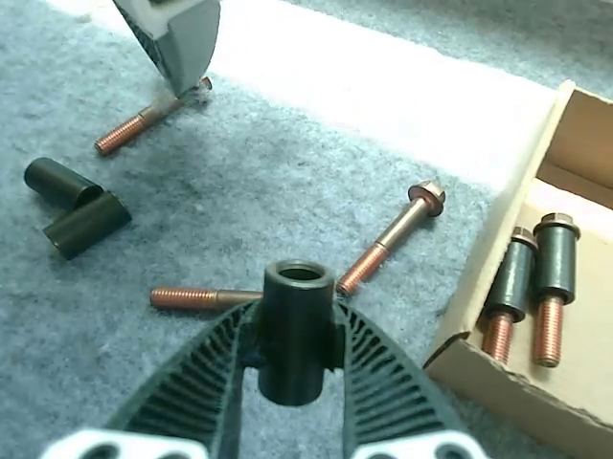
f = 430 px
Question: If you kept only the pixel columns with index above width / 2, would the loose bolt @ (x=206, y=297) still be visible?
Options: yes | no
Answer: no

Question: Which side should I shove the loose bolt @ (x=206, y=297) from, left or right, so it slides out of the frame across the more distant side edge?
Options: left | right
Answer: left

